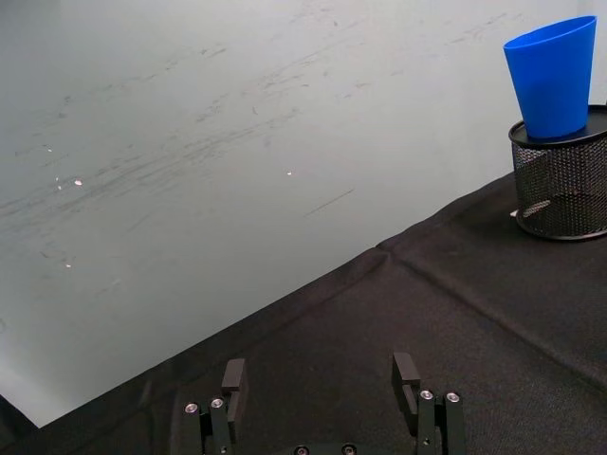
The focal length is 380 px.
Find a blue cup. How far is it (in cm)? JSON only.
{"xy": [548, 59], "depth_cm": 28.2}
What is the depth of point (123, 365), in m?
0.681
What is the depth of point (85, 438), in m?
0.335
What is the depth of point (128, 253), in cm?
62.7
